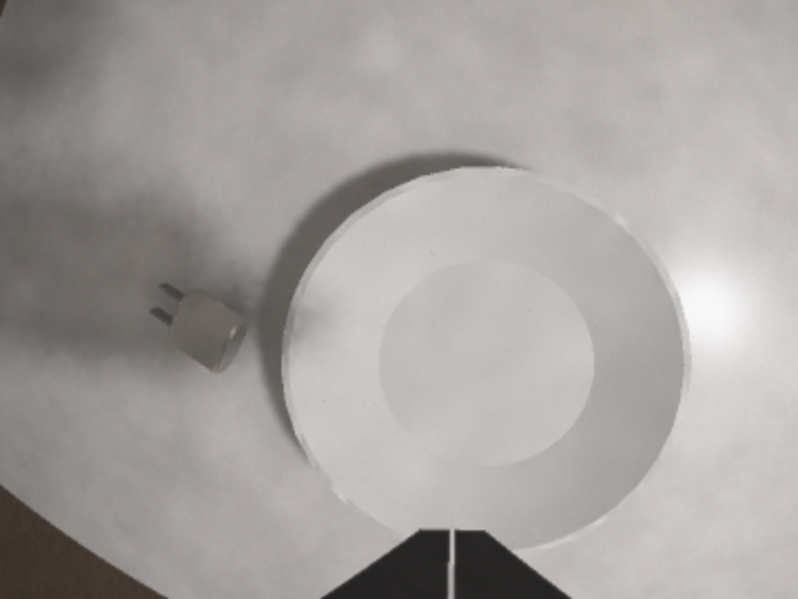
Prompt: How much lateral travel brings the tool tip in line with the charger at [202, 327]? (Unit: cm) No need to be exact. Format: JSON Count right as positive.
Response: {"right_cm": -10}

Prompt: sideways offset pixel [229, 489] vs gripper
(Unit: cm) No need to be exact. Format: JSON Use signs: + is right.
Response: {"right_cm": -11}

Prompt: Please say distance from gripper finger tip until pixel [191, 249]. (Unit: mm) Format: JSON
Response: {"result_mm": 177}

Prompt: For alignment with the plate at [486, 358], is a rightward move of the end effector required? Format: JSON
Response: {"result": true}

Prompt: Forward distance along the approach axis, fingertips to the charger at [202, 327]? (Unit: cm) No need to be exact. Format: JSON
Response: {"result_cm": 10}

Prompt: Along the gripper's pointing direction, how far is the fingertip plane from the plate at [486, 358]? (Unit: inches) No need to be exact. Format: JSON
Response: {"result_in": 4}

